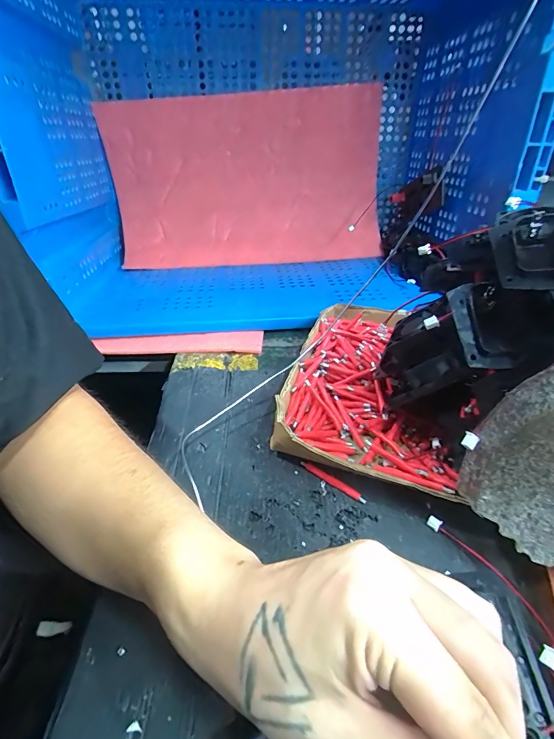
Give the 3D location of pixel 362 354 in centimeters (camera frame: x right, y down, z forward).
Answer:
(8.4, -1.5, 38.2)

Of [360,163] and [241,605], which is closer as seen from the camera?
[241,605]

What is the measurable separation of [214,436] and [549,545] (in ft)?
0.812

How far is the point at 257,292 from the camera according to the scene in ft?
1.878

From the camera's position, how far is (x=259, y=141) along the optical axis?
65.3cm

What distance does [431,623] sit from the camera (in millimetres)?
140

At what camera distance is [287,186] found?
2.220ft

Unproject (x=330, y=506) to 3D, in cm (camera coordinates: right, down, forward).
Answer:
(4.0, 10.1, 28.8)

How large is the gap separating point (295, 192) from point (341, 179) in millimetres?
81

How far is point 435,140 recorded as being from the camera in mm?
595

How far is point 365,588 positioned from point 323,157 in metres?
0.665

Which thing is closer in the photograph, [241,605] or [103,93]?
[241,605]

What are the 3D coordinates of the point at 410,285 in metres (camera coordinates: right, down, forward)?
(0.190, -0.120, 0.554)

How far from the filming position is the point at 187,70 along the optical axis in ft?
1.967

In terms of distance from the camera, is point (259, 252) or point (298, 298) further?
point (259, 252)

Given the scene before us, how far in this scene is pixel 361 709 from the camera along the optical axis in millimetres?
136

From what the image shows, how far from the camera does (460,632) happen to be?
0.139 metres

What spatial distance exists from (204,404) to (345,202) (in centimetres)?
48.3

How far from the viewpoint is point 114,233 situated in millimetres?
669

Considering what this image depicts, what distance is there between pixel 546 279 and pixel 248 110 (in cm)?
62.3

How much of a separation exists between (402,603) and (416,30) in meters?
0.816

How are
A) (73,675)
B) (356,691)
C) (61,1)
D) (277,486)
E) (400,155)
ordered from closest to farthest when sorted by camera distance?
(356,691), (73,675), (277,486), (61,1), (400,155)

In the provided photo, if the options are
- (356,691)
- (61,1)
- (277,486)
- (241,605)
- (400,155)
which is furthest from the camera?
(400,155)
